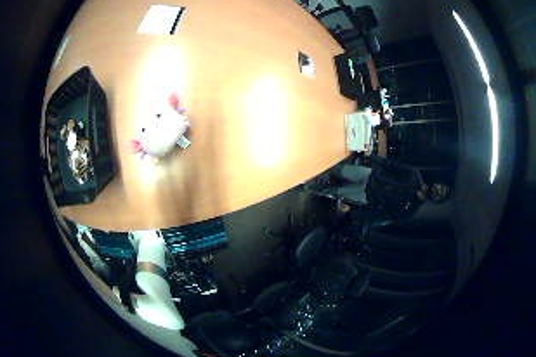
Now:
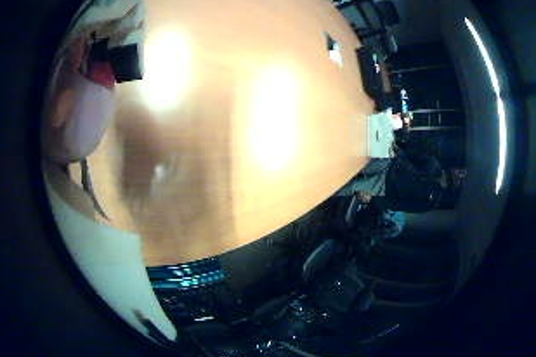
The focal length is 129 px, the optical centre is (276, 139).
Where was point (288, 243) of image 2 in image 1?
[285, 232]
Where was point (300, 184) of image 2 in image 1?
[277, 169]
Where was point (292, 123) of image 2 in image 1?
[268, 129]
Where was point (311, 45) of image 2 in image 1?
[284, 68]
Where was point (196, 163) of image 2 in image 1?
[212, 154]
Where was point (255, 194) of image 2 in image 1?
[246, 173]
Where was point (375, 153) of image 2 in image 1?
[353, 147]
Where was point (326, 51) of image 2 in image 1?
[299, 67]
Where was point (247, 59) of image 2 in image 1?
[236, 92]
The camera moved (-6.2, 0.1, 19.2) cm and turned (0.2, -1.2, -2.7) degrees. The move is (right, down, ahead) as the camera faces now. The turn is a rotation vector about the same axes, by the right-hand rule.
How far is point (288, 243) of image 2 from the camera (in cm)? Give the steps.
In image 1: (285, 232)
Lens distortion: too large to triangulate
Depth by eye: about 138.3 cm
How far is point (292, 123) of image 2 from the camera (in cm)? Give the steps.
In image 1: (268, 129)
Lens distortion: small
With the camera's turn undone = (268, 129) rotated by (-0.2, 1.2, 2.7) degrees = (271, 129)
Disparity in x = 271 - 292 = -21 px
Pixels from centre = 271 - 276 = -5 px
Depth = (focal length * move right - pixels from centre * move ahead) / disparity = (129 * (-6.2) - (-5) * 19.2) / (-21) = (-799.8 - (-96)) / (-21) = -703.8 / (-21) = 33.5 cm
